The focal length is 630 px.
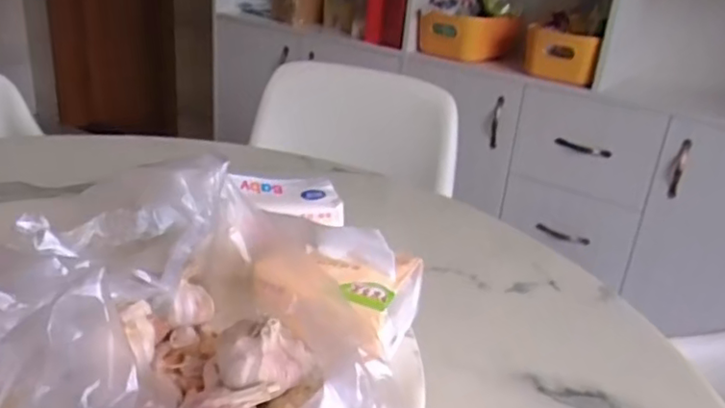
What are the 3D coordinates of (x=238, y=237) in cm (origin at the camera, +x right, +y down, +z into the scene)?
(-9.6, 2.6, 48.9)

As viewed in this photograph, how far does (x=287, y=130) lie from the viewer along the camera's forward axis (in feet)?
4.62

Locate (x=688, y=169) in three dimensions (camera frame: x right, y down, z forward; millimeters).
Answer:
(788, -82, 1501)

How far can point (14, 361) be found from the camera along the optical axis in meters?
0.33

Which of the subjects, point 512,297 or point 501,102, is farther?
point 501,102

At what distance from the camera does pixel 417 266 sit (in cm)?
55.3

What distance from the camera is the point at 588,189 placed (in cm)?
164.4

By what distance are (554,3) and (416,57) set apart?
1.420 ft

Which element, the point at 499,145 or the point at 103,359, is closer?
the point at 103,359

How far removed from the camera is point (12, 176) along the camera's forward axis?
0.95 m

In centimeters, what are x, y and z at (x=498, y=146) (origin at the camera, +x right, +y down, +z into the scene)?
(37.6, -15.8, 172.9)

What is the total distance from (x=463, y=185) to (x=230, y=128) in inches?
37.23

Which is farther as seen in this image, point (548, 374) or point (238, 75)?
point (238, 75)

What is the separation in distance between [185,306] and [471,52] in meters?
1.35

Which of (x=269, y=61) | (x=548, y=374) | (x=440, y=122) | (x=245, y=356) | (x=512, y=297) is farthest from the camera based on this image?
(x=269, y=61)

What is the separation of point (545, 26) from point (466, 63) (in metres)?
0.22

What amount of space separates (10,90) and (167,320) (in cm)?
108.7

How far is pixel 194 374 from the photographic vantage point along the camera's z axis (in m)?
0.47

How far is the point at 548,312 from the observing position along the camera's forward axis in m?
0.71

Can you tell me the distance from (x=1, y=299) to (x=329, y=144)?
1.09 m

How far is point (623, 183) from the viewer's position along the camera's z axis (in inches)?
62.60

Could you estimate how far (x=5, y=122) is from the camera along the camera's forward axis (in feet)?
4.27

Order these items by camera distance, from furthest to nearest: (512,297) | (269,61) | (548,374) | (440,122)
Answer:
(269,61) → (440,122) → (512,297) → (548,374)
